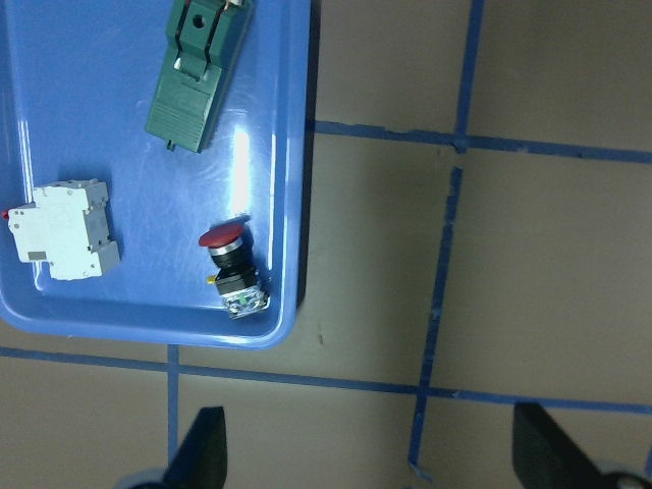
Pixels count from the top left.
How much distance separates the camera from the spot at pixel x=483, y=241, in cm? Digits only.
41.8
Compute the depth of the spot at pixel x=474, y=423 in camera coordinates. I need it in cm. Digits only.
47.0
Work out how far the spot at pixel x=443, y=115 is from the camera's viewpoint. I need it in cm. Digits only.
38.8
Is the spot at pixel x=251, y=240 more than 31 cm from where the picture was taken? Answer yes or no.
yes
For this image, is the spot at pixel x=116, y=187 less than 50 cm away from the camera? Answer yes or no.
yes
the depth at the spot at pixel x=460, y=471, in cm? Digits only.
48.5
